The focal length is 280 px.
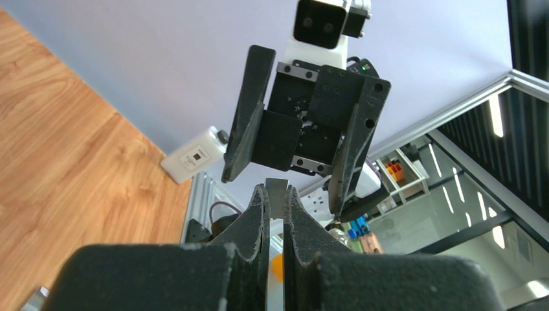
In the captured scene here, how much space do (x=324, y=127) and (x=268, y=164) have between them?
0.06 meters

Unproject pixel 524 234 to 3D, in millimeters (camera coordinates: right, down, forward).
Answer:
(2977, 934, 3368)

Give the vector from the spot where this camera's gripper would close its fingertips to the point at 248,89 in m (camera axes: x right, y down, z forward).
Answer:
(-0.023, -0.071, 0.069)

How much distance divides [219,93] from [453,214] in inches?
162.37

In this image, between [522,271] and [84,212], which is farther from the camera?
[522,271]

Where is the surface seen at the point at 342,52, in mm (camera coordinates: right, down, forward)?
(58, -97, 255)

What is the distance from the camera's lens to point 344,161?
7.68 inches

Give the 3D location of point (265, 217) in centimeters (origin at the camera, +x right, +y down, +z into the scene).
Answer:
(-0.5, 2.1, 10.0)

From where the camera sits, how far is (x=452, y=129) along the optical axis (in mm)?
4207

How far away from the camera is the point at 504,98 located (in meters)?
2.93

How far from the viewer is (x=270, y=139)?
0.25m

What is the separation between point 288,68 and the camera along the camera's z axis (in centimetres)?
25.2

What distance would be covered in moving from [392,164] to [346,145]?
4483 mm

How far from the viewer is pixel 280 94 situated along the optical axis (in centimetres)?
26.1

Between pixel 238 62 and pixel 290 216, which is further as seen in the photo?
pixel 238 62

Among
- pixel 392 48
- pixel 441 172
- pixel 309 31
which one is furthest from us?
pixel 441 172

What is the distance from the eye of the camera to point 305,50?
25.6 centimetres

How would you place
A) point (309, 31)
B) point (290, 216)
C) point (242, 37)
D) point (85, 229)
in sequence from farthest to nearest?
point (242, 37), point (85, 229), point (309, 31), point (290, 216)

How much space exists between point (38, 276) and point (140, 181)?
0.27 meters

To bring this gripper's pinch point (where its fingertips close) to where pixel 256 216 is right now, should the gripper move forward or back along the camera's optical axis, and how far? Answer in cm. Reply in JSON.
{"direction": "back", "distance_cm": 5.2}

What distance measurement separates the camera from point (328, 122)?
0.25 meters

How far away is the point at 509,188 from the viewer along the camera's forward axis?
3600 millimetres

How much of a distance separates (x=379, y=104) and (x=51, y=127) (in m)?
0.54

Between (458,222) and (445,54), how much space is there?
12.320 feet

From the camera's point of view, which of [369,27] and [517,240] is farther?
[517,240]

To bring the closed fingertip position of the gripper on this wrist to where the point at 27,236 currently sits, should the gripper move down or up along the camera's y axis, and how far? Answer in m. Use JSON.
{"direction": "down", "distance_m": 0.086}

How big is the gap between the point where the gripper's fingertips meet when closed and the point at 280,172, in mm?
761
